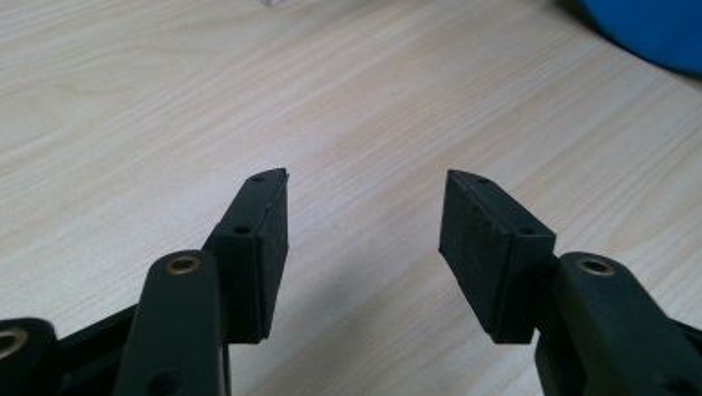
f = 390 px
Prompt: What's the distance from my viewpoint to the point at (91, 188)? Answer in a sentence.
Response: Relative to the camera, the point at (91, 188) sits at a depth of 6in.

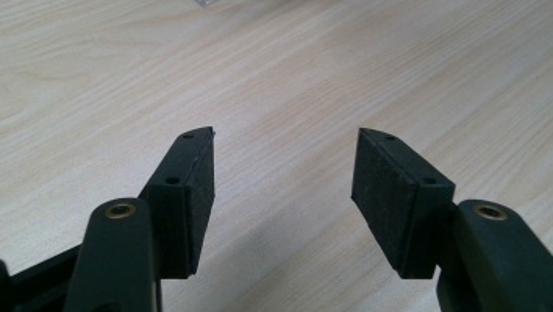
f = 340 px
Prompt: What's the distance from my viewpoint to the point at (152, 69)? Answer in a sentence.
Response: Relative to the camera, the point at (152, 69) sits at a depth of 7in.

